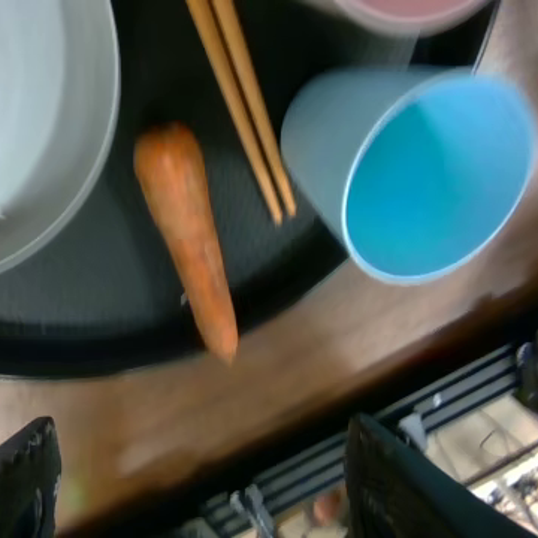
Question: Test item: indicate whether the shallow black tray at <79, 314> is located left or right of the gripper.
(A) right
(B) left
Answer: (B)

Question: What tool-frame translation puts the tip on the carrot at <169, 162>?
(A) left by 1.4 cm, then down by 2.4 cm, then forward by 12.7 cm
(B) left by 1.4 cm, then up by 2.4 cm, then forward by 12.7 cm
Answer: (B)

Question: What's the approach distance from the fingertips to the shallow black tray at <79, 314>?
(A) 15.0 cm
(B) 7.4 cm
Answer: (A)

